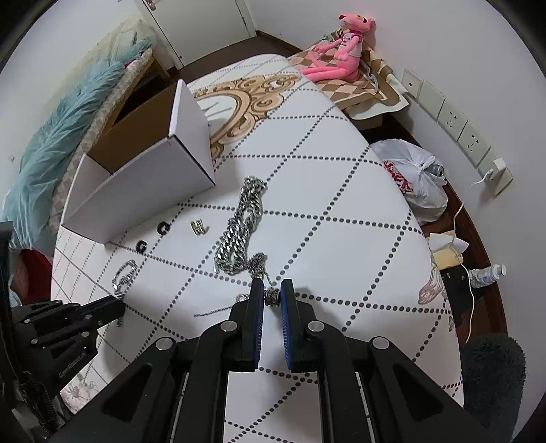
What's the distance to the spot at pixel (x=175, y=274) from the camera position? 6.5 inches
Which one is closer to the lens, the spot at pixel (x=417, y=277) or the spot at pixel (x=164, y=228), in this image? the spot at pixel (x=417, y=277)
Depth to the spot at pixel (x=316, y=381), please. 4.3 inches
